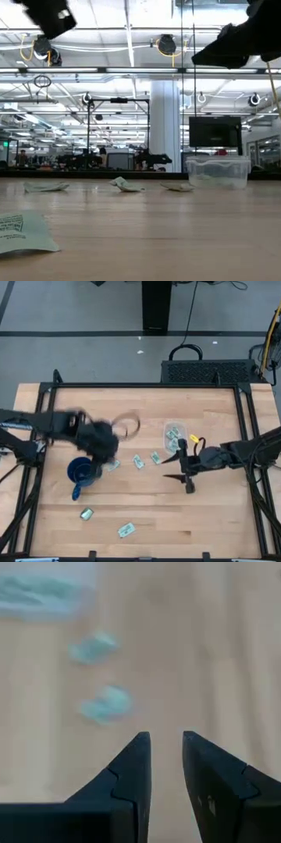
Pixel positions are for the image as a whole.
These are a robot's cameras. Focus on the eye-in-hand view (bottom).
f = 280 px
Relative to the jaws, the side-to-side position of the loose packet at (106, 703) is 1.9 inches left.
To be level with the loose packet at (106, 703), the gripper must still advance 8.4 inches.
